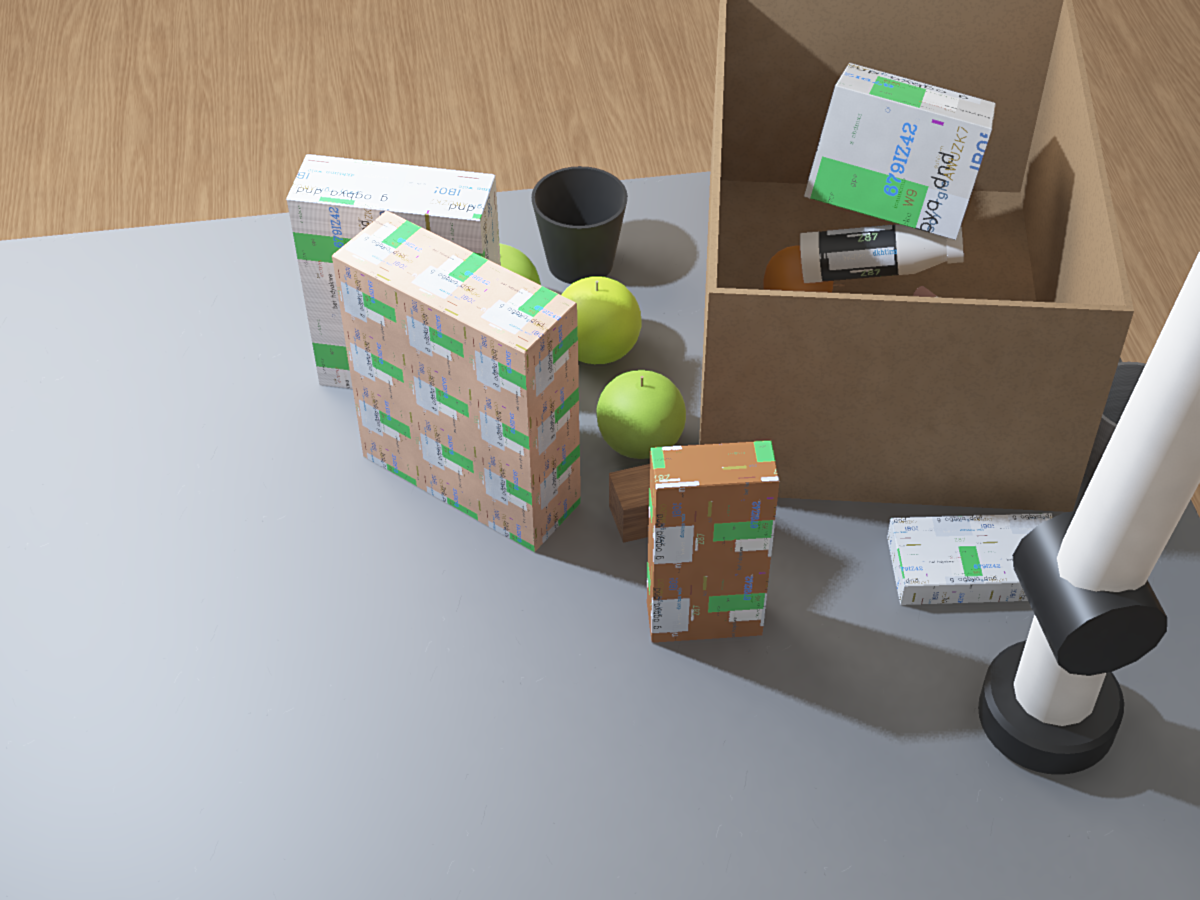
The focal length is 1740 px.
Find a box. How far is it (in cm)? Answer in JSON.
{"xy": [900, 150], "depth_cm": 140.0}
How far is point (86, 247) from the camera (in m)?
1.610
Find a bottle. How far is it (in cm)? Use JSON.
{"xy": [874, 252], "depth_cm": 143.9}
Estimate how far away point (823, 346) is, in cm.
127.5
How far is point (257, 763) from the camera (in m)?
1.238
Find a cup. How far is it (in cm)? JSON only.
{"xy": [579, 207], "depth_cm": 158.7}
